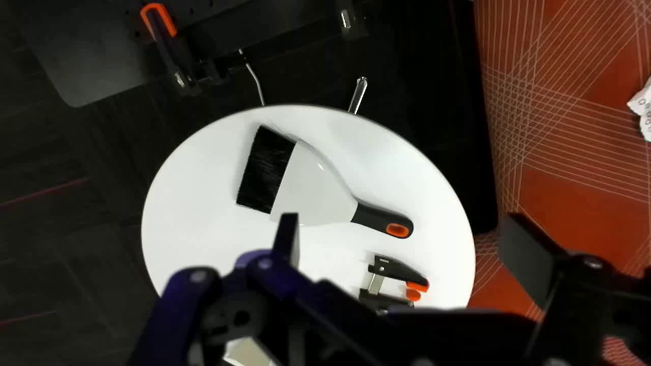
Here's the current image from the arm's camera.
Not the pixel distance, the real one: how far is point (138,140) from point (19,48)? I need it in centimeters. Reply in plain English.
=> 49 centimetres or so.
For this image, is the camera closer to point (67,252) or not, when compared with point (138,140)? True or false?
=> False
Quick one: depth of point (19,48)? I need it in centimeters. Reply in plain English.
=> The depth is 132 centimetres.
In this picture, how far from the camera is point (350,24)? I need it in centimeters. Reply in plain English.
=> Maybe 49 centimetres.
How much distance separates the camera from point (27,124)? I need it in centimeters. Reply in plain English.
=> It's about 144 centimetres away.
